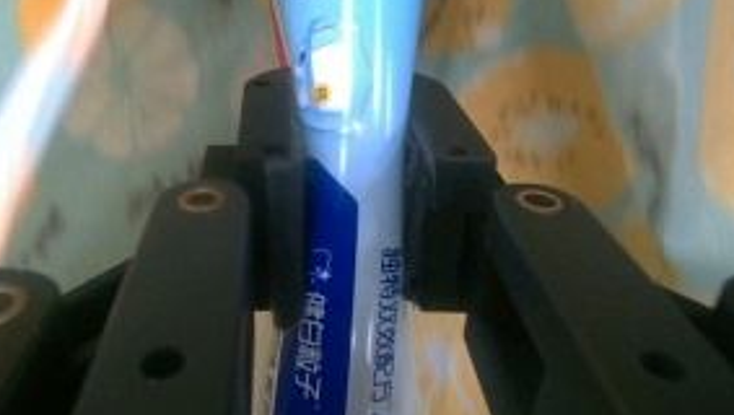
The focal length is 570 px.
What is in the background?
A patterned cloth with round, flower-like shapes
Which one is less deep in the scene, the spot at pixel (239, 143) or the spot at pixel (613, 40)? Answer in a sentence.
Looking at the spot at pixel (239, 143) and the spot at pixel (613, 40), what sits nearer the lens is the spot at pixel (239, 143).
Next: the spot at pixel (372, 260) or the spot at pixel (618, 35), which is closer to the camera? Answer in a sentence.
Of the spot at pixel (372, 260) and the spot at pixel (618, 35), the camera is closer to the spot at pixel (372, 260).
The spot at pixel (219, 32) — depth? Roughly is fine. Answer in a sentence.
The z-distance from the camera to the spot at pixel (219, 32) is 15 centimeters.
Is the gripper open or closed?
The gripper is closed around the item between its jaws.
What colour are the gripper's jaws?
The gripper's jaws are black.
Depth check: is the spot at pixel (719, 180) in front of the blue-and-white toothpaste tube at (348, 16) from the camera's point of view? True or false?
false
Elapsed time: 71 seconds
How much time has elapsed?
71 seconds have elapsed.
